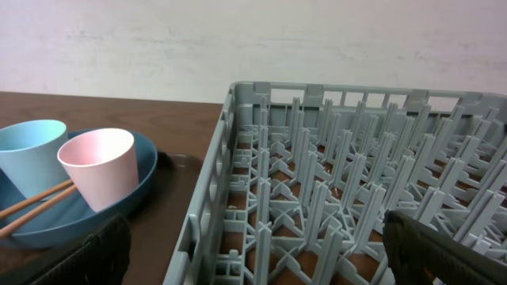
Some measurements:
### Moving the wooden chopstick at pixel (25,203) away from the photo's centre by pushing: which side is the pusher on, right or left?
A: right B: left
A

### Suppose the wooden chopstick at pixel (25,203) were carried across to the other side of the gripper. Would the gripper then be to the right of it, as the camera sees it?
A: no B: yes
A

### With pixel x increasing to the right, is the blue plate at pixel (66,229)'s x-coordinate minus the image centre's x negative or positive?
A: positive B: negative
B

